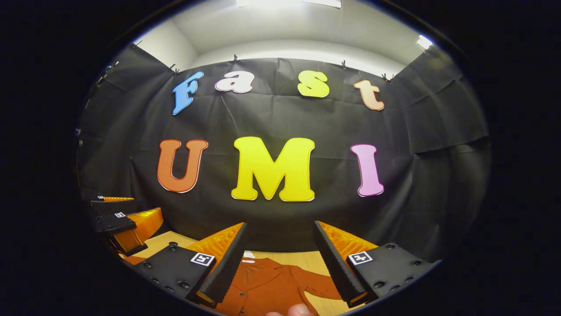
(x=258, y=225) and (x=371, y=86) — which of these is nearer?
(x=258, y=225)

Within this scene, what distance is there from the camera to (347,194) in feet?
1.929

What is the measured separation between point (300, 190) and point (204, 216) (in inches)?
19.02

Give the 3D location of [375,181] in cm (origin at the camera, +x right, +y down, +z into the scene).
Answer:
(49.2, 11.4, 60.1)

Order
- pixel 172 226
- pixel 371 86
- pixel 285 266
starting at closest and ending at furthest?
pixel 285 266
pixel 172 226
pixel 371 86

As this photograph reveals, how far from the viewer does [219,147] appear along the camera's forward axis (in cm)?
61.4

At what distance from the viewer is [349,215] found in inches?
22.84

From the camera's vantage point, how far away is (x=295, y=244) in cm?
57.0

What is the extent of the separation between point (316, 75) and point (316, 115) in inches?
14.46

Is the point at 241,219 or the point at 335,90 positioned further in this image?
the point at 335,90

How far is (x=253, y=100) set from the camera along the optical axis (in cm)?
66.5

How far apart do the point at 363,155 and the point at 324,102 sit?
39.5cm

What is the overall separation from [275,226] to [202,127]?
644mm

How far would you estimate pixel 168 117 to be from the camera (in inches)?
22.01

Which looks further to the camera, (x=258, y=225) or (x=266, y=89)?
(x=266, y=89)

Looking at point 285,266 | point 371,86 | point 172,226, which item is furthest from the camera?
point 371,86

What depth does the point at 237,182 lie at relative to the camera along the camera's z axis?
22.98 inches

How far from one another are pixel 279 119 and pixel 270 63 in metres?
0.506

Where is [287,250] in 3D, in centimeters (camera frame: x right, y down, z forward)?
(3.0, 50.7, 57.2)

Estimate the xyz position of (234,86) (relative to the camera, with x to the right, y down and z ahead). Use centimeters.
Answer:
(-27.1, -49.2, 66.0)

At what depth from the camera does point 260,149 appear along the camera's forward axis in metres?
0.616

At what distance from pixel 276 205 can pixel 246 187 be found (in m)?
0.155

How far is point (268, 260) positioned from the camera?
47.1 centimetres
